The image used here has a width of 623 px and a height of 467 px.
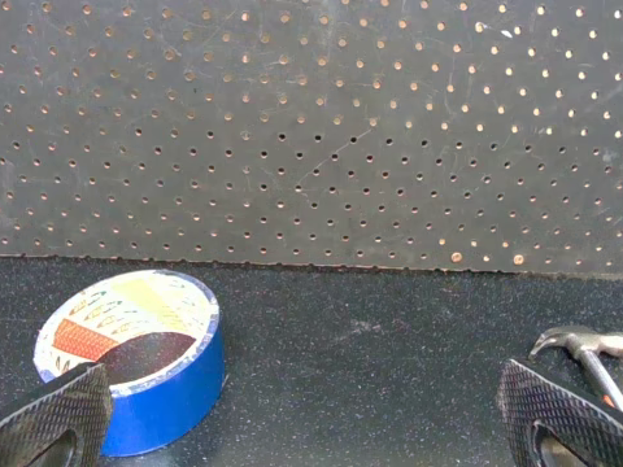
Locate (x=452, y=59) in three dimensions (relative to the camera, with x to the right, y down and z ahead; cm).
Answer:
(9.4, -11.6, 28.5)

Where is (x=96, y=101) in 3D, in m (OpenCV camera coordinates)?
(-0.149, -0.092, 0.293)

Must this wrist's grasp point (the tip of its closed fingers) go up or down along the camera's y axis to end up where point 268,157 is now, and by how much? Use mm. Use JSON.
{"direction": "up", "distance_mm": 86}

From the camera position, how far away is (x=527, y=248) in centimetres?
34.1

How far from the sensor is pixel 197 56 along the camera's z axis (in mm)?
282

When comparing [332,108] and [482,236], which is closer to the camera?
[332,108]

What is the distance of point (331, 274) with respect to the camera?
341mm

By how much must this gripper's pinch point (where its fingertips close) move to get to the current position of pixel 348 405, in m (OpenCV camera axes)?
(0.022, 0.067, 0.144)

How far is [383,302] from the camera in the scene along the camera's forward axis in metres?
0.32

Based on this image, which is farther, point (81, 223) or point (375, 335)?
point (81, 223)

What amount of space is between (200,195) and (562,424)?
28.3cm

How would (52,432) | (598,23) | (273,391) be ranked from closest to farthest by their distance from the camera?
(52,432), (273,391), (598,23)

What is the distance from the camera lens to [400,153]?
309 millimetres

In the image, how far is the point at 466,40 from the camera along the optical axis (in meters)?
0.28

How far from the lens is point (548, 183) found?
320 millimetres

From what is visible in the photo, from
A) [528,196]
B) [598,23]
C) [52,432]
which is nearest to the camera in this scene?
[52,432]

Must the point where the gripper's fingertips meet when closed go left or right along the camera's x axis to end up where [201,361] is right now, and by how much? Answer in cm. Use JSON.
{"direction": "left", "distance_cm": 5.5}

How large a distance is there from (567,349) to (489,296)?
0.06 meters

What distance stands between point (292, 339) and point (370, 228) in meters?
0.11

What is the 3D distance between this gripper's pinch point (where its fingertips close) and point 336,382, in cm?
16.9

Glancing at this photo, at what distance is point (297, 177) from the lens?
315mm

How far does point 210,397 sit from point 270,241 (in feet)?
0.44

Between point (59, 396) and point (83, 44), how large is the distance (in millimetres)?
275

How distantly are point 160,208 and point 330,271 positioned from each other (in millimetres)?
142

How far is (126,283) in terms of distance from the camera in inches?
9.44

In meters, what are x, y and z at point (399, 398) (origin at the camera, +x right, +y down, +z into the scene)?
(0.051, 0.097, 0.248)

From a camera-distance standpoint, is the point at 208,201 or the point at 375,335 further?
the point at 208,201
